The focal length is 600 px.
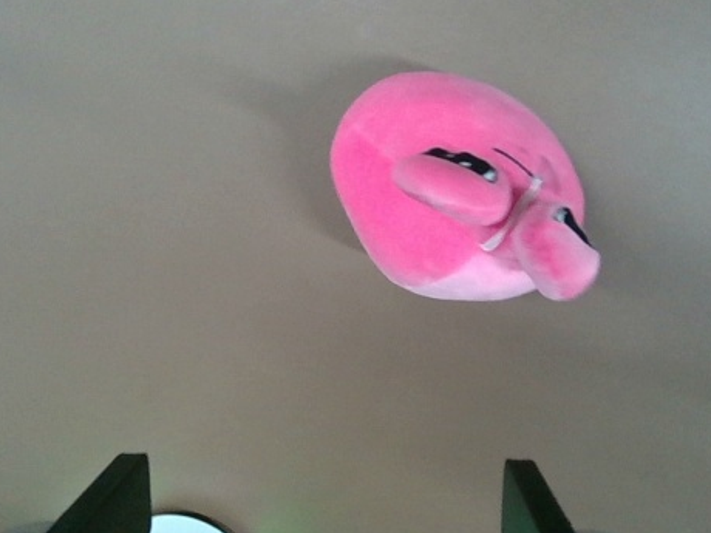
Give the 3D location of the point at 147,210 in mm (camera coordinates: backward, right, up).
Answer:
(-497, -171, 46)

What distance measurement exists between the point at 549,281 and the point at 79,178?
1.253 feet

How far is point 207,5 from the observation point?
17.06 inches

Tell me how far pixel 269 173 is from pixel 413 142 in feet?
0.558

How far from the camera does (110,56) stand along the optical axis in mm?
453

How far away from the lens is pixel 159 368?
55.2 cm

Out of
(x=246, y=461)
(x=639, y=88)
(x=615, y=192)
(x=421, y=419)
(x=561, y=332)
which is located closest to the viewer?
(x=639, y=88)

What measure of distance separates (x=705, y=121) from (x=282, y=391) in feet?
1.337

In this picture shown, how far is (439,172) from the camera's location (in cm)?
29.7

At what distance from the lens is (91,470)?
0.605 metres

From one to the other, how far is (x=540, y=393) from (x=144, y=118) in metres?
0.402

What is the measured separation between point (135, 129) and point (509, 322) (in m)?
0.341

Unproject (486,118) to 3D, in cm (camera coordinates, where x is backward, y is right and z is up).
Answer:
(-35.1, 7.7, 8.7)

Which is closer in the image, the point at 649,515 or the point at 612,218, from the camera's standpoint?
the point at 612,218

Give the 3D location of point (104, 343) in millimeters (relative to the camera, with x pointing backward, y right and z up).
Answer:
(-548, -229, -71)

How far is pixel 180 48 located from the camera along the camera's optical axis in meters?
0.446

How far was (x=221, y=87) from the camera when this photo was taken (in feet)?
1.489

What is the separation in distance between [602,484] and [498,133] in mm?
378

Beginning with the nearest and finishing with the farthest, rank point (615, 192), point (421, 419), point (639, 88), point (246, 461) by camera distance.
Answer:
point (639, 88) → point (615, 192) → point (421, 419) → point (246, 461)

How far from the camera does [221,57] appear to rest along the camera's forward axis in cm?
44.6

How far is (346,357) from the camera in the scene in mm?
529

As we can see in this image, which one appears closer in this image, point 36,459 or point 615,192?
point 615,192
